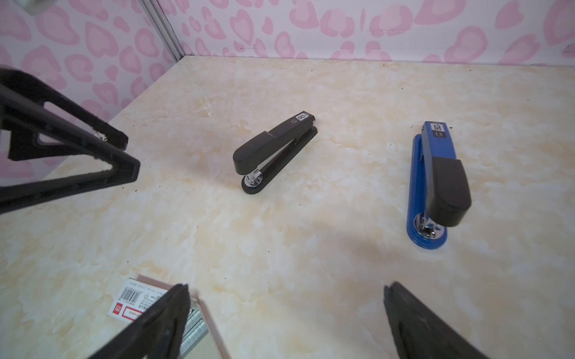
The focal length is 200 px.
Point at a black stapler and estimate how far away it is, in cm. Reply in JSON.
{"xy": [294, 132], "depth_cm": 30.0}
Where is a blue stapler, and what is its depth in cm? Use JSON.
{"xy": [440, 196], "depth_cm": 17.6}
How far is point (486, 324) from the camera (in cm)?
17.4
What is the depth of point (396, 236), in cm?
22.8
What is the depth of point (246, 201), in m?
0.29
